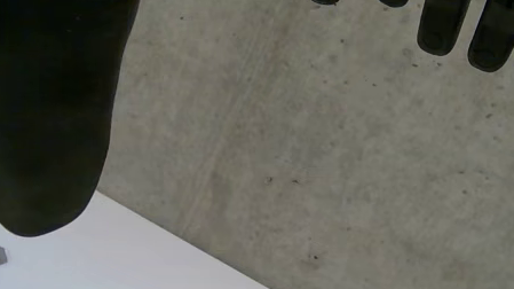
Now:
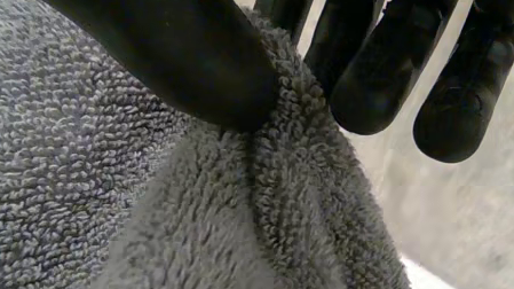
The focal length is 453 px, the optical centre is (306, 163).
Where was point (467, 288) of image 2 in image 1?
out of view
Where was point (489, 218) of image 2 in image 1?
[307, 220]
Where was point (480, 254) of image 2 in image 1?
[299, 255]
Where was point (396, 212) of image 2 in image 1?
[219, 219]
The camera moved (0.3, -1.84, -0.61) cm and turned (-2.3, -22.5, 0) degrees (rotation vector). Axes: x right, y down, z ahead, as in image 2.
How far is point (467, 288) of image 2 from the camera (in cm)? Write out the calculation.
Same point in image 1: out of view, so can't triangulate
Depth ≈ 65.4 cm
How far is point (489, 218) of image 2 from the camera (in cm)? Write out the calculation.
Same point in image 1: (307, 220)
Lens distortion: small
Without the rotation = (307, 220) rotated by (2.3, 22.5, 0) degrees = (494, 205)
Parallax in y = 205 − 218 = -13 px
Pixels from centre = 205 − 163 = 42 px
Depth = (focal length × move down − pixels from centre × move ahead) ÷ parallax = (453 × (-1.84) − 42 × (-0.61)) ÷ (-13) = (-833.52 − (-25.62)) ÷ (-13) = -807.9 ÷ (-13) = 62.1 cm
